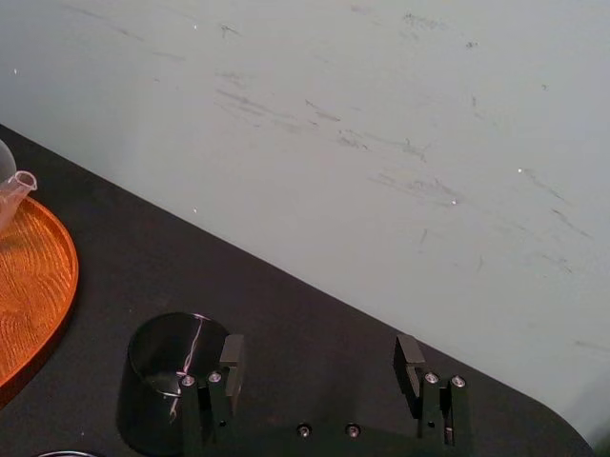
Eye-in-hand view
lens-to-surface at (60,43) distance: 44.4 cm.
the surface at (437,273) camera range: 38.9 cm.
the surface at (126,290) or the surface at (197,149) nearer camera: The surface at (126,290).
